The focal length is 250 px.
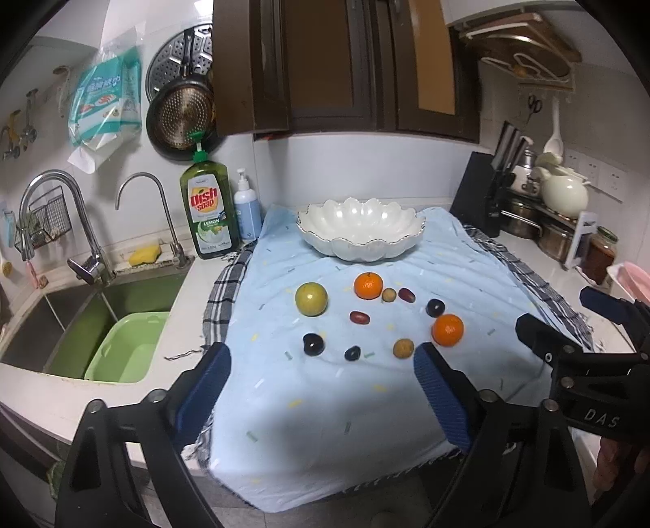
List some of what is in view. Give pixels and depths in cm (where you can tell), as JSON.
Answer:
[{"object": "hanging packet", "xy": [101, 101]}, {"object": "pump bottle", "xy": [248, 211], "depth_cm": 55.9}]

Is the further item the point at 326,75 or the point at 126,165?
the point at 326,75

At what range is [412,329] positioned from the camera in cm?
33.2

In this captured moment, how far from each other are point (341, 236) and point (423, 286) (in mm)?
248

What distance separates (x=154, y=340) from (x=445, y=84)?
3.967 ft

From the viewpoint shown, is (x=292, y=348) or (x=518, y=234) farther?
(x=518, y=234)

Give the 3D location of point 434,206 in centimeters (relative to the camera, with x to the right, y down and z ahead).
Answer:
(35.3, -22.1, 71.1)

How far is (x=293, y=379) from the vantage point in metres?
0.270

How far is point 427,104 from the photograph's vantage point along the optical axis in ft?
1.996

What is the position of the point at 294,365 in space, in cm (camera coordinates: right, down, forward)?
(-3.3, 10.8, 28.8)

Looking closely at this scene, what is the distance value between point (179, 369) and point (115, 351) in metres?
0.431

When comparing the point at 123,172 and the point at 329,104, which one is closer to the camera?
the point at 123,172

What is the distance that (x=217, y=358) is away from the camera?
0.312ft

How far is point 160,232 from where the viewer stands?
0.600 meters

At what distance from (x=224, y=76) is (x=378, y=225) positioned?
0.490m

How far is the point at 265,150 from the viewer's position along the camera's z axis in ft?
1.822

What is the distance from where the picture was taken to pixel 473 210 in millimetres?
601

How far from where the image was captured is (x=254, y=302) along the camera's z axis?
1.304ft
